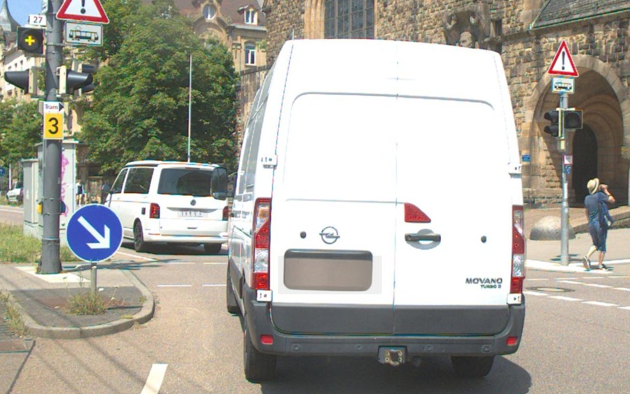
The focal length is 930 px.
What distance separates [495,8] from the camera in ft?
116

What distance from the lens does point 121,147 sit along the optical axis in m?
53.2

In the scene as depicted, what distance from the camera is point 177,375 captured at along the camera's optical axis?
24.1 ft

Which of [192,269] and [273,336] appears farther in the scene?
[192,269]

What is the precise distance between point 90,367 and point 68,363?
0.90 ft

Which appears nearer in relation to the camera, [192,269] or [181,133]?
[192,269]

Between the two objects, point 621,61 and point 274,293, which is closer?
point 274,293

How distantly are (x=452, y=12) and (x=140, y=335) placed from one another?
98.4ft

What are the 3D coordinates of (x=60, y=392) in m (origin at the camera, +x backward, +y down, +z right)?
(-6.63, 1.32, -1.80)

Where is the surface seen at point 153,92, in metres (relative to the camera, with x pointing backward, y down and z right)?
(-53.26, -5.72, -9.27)

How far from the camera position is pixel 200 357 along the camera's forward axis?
26.6ft

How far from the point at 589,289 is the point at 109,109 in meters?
41.8

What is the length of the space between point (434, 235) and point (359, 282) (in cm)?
59

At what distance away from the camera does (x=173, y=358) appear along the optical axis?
26.0 feet

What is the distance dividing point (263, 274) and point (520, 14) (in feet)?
98.5

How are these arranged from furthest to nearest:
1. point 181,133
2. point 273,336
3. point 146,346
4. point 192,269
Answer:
point 181,133 > point 192,269 > point 146,346 > point 273,336

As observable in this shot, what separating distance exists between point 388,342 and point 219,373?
1.79m

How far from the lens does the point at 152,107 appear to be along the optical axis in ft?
177

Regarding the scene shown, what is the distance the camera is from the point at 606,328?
409 inches

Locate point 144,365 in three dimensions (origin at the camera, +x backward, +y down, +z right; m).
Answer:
(-7.66, 1.32, -1.40)

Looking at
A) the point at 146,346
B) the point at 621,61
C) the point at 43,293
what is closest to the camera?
the point at 146,346

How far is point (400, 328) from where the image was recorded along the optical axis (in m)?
6.20

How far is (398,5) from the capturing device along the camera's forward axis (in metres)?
41.1
